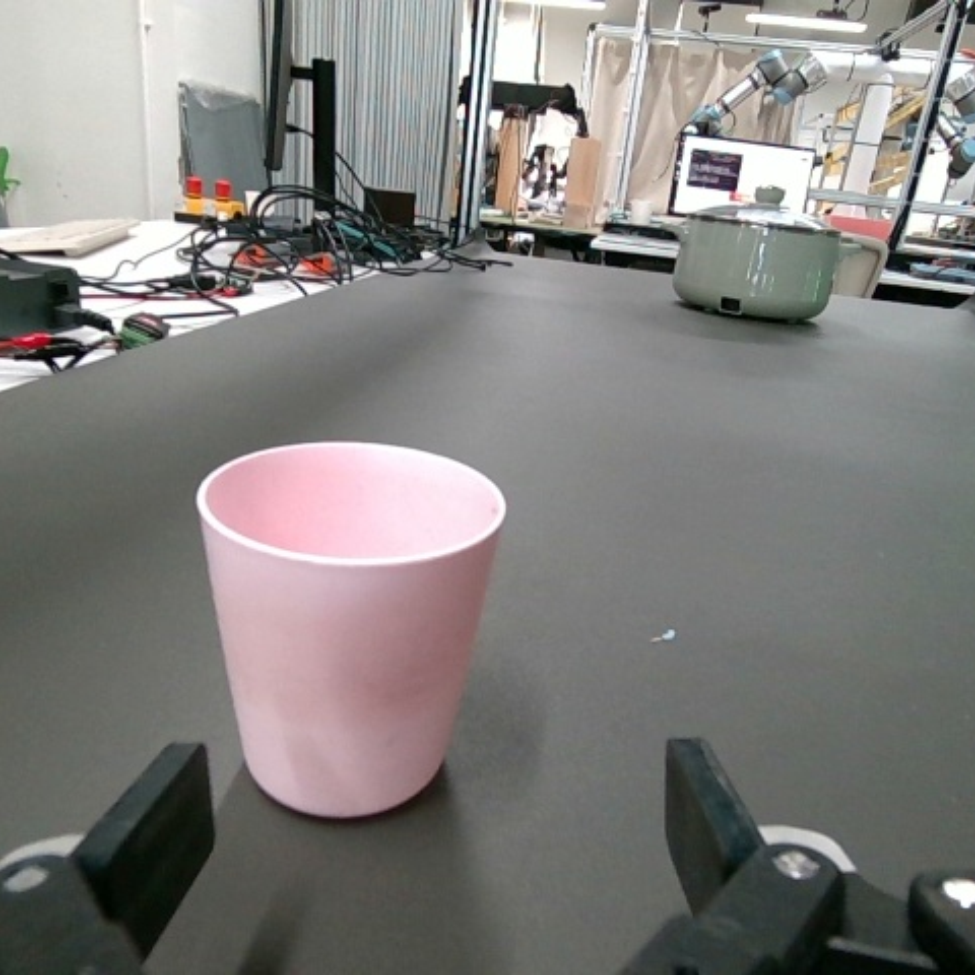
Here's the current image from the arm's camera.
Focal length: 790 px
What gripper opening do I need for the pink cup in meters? 0.061
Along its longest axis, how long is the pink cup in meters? 0.100
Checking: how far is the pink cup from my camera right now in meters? 0.178
